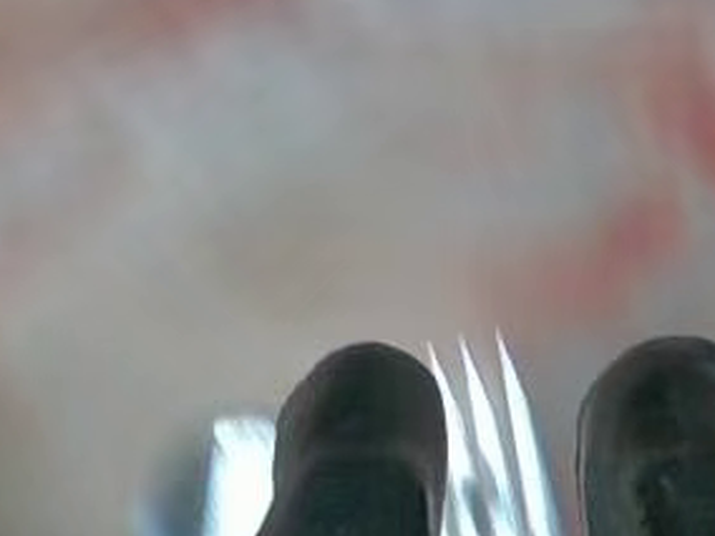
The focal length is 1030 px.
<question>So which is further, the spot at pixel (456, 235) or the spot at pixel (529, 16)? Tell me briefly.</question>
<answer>Probably the spot at pixel (529, 16).</answer>
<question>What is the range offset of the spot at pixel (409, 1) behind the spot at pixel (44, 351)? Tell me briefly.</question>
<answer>6.8 cm more distance.</answer>
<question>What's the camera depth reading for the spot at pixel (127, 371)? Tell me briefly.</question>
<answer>21.5 cm from the camera.</answer>
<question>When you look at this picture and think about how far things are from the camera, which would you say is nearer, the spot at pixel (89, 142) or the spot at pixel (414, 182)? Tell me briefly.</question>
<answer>It looks like the spot at pixel (414, 182) is nearer.</answer>
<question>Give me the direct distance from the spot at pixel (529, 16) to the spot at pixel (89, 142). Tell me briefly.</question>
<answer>It's about 12.2 cm.</answer>
